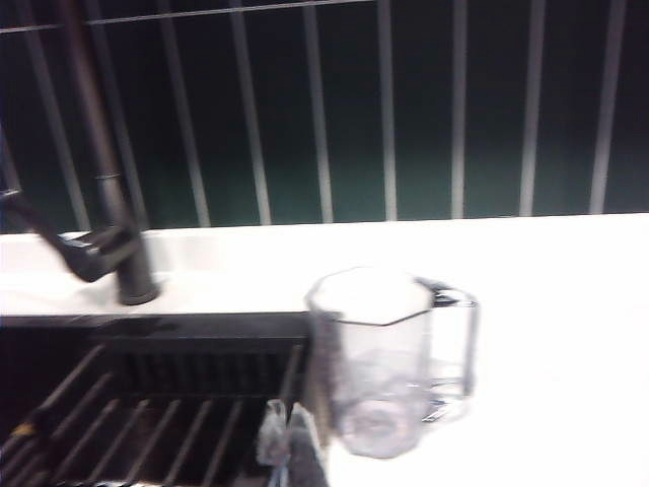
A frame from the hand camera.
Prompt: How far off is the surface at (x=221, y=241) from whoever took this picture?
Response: 56.8cm

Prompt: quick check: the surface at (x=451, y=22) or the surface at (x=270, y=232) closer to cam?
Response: the surface at (x=451, y=22)

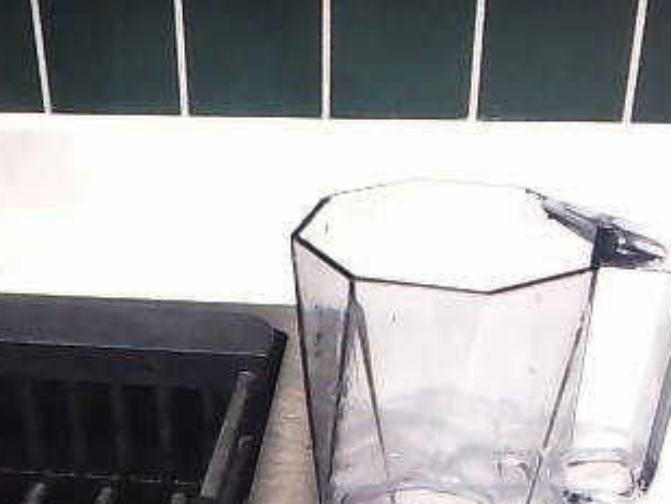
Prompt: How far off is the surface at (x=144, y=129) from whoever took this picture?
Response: 53.2cm

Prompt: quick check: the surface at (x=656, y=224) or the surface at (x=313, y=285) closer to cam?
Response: the surface at (x=313, y=285)

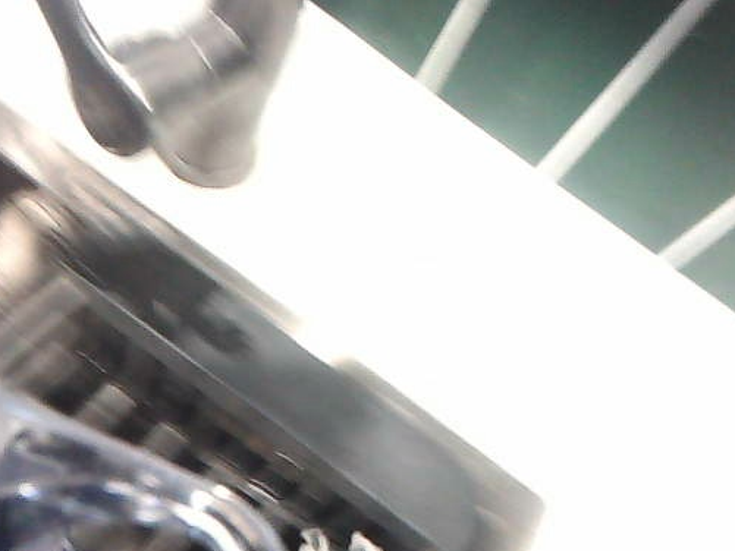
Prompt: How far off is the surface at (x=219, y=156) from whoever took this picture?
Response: 31.3cm

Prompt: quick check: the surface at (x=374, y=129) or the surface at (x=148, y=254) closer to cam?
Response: the surface at (x=148, y=254)

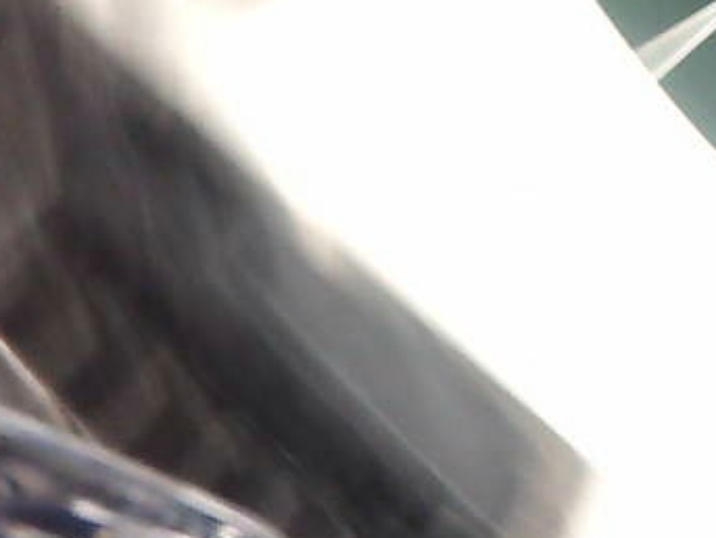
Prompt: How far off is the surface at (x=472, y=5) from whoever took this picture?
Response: 38.3cm

